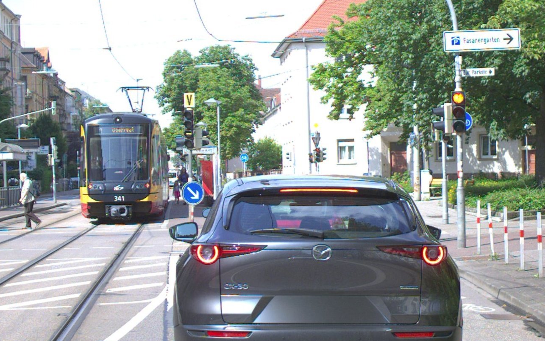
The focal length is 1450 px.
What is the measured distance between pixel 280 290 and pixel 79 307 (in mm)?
8510

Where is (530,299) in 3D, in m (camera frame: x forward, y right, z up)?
(17.54, 3.13, -1.55)

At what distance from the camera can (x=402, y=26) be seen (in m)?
48.4

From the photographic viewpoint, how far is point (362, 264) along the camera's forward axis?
27.7 ft

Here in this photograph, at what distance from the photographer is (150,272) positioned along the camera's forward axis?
2229cm

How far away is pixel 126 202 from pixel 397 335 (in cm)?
3761

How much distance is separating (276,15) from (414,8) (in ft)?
50.2

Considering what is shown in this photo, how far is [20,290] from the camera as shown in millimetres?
19419

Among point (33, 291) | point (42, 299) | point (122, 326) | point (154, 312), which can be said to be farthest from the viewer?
point (33, 291)

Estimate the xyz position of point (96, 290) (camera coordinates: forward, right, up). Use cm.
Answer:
(1918, -233, -157)

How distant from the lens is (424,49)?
48.3m

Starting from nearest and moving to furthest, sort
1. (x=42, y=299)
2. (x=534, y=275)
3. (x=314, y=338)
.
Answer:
(x=314, y=338), (x=42, y=299), (x=534, y=275)

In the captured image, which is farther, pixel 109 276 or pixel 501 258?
pixel 501 258

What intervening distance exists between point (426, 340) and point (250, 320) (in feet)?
3.49

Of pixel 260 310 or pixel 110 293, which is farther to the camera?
pixel 110 293

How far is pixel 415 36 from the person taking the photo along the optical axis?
1911 inches

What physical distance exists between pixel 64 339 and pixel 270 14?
50232 millimetres

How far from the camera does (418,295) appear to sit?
8493 mm

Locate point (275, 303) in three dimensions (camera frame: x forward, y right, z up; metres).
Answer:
(8.52, 0.02, -0.77)

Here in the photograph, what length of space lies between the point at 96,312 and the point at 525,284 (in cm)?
617

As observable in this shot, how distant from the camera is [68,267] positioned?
23797 mm

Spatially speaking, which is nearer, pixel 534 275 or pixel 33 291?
pixel 33 291

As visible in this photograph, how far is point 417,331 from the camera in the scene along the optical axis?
27.7ft
